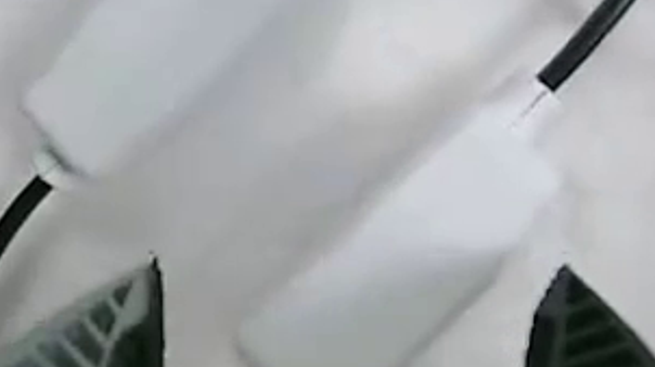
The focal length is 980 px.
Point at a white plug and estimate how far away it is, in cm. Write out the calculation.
Location: (393, 257)
Endpoints: (371, 205), (465, 307)
Apparent size = √((465 - 371)² + (307 - 205)²) = 139 px
Actual size ≈ 2.0 cm
Depth = focal length × actual size / apparent size = 980 × 2.0 / 139 = 14.1 cm
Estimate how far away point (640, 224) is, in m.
0.154
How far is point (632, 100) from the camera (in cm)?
15.1
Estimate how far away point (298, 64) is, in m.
0.160
